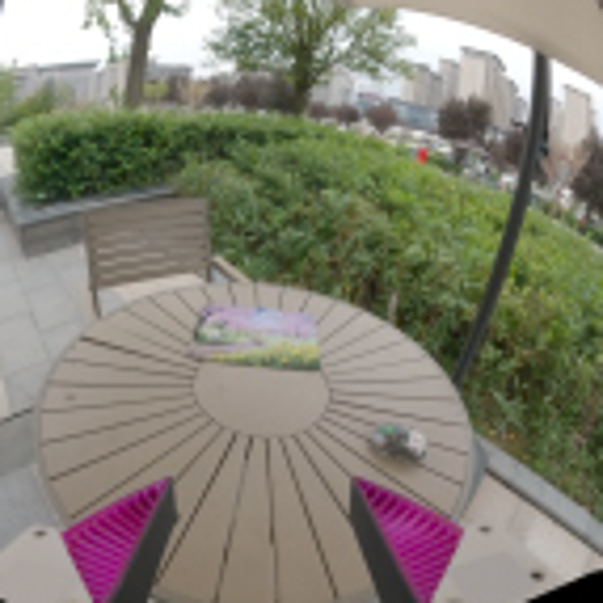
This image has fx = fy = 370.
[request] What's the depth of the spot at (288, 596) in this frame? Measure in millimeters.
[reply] 340 millimeters
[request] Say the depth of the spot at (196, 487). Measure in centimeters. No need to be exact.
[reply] 46 centimeters
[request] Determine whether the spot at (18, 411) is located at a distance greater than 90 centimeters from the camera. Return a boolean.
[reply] true
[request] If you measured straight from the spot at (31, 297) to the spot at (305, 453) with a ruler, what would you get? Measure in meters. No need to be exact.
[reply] 2.60 meters
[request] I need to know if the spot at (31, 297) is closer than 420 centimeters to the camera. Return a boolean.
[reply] true
